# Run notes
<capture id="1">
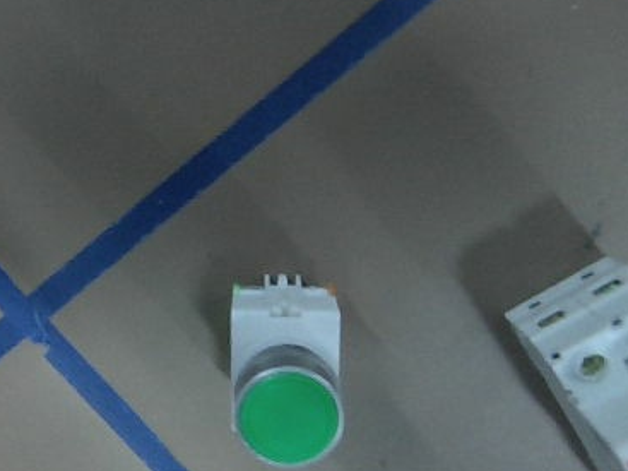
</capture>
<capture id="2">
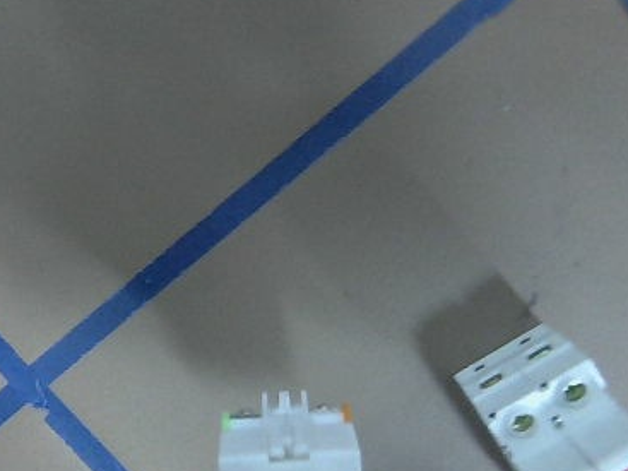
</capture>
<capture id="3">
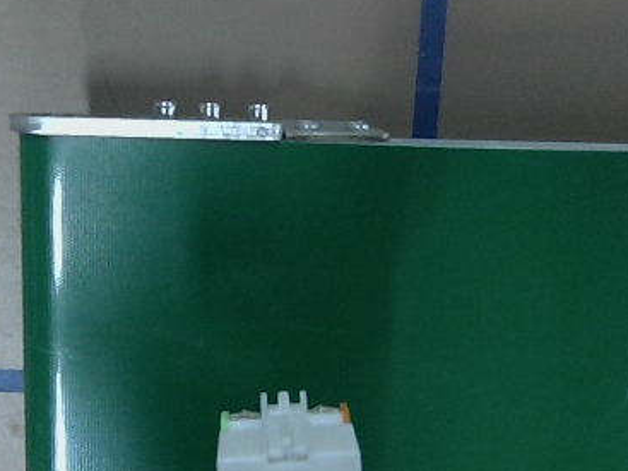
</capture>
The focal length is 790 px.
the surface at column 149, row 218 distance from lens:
23.8 centimeters
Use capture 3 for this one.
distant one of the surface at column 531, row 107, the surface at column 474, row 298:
the surface at column 531, row 107
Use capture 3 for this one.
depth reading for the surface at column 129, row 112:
29.8 centimeters
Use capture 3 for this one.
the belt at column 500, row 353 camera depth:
26.0 centimeters
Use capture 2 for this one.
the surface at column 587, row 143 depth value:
28.1 centimeters
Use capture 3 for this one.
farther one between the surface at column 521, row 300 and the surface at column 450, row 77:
the surface at column 450, row 77
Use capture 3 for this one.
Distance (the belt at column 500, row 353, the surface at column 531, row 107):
10.9 centimeters
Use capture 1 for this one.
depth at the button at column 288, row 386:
19.4 centimeters
